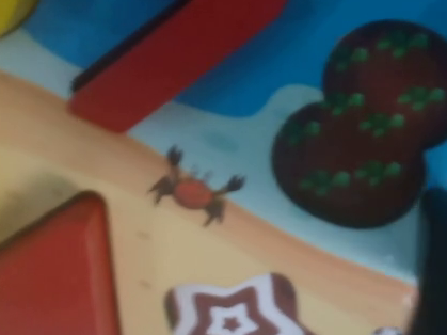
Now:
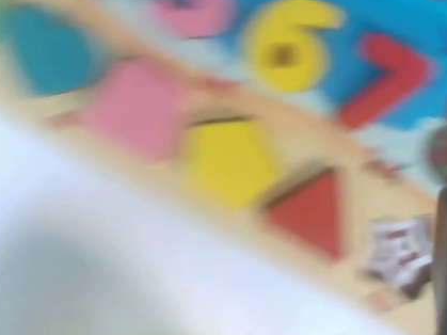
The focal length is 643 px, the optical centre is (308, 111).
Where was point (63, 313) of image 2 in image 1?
out of view
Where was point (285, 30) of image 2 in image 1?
out of view
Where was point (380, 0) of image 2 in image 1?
out of view
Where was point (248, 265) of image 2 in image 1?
out of view
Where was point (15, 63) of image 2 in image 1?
out of view
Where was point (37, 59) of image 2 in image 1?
out of view
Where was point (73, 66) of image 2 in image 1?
out of view
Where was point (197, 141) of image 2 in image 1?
out of view
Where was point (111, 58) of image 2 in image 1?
out of view
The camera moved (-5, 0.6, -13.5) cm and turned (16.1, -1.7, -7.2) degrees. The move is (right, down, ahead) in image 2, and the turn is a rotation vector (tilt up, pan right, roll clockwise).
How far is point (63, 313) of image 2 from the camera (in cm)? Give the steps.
In image 1: out of view, so can't triangulate
Depth ≈ 26.6 cm
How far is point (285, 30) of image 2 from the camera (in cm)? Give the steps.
In image 1: out of view, so can't triangulate
Depth ≈ 24.9 cm
